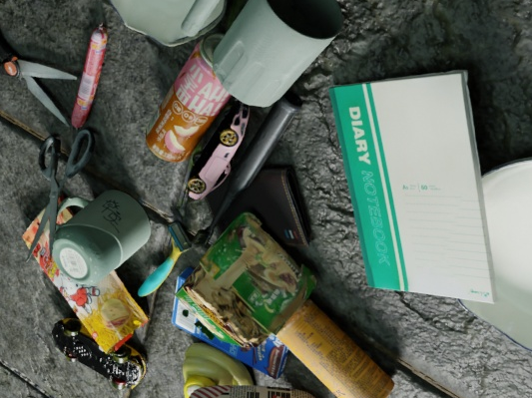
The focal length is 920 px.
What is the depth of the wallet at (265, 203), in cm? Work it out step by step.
Edge pixels: (216, 230), (309, 230)
Actual span ≈ 10.3 cm
Span in the image = 309 − 216 = 93 px
Distance = focal length × actual span ÷ span in the image = 920 × 10.3 ÷ 93 = 101.9 cm
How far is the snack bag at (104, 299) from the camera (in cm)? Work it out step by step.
Edge pixels: (44, 210), (117, 349)
Actual span ≈ 21.1 cm
Span in the image = √((117 − 44)² + (349 − 210)²) = 157 px
Distance = focal length × actual span ÷ span in the image = 920 × 21.1 ÷ 157 = 123.6 cm
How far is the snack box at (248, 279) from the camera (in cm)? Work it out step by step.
Edge pixels: (210, 246), (285, 322)
Actual span ≈ 12.0 cm
Span in the image = √((285 − 210)² + (322 − 246)²) = 107 px
Distance = focal length × actual span ÷ span in the image = 920 × 12.0 ÷ 107 = 103.2 cm
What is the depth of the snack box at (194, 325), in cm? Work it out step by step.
Edge pixels: (175, 286), (281, 376)
Actual span ≈ 17.1 cm
Span in the image = √((281 − 175)² + (376 − 286)²) = 139 px
Distance = focal length × actual span ÷ span in the image = 920 × 17.1 ÷ 139 = 113.2 cm
